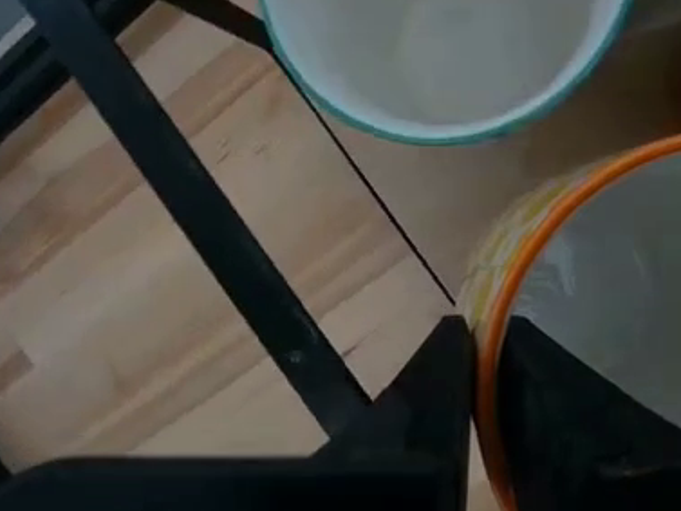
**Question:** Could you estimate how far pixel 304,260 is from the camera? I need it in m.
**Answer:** approximately 0.30 metres

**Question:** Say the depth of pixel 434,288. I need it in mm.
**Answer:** approximately 284 millimetres

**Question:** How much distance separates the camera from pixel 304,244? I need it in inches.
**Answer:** approximately 12 inches

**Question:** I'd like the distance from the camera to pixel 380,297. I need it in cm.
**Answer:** approximately 29 centimetres

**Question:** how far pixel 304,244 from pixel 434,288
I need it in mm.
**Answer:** approximately 70 millimetres

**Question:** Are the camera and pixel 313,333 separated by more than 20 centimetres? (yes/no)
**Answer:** no

